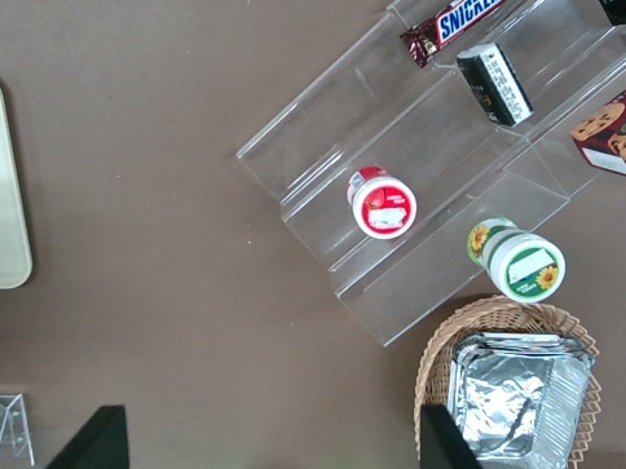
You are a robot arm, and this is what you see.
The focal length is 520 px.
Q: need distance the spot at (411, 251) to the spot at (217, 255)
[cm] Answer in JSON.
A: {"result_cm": 22.8}
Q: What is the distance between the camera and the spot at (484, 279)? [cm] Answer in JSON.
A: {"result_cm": 64.9}
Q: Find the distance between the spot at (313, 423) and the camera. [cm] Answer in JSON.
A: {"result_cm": 69.2}
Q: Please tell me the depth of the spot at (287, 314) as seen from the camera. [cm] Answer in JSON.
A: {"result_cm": 64.3}
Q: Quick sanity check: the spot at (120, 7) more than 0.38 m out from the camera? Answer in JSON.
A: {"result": true}
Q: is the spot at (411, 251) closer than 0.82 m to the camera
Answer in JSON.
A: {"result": true}
